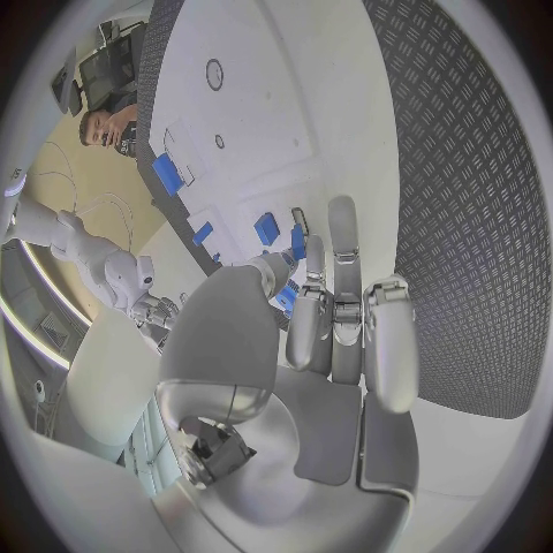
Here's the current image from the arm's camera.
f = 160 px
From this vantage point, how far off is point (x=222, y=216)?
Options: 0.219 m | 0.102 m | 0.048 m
0.219 m
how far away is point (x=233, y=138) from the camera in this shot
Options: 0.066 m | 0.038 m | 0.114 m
0.114 m
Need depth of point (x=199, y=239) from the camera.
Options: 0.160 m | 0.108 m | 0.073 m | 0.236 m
0.236 m
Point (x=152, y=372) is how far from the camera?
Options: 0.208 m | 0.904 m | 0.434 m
0.904 m
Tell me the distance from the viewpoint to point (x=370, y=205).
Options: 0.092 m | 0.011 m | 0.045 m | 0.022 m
0.092 m
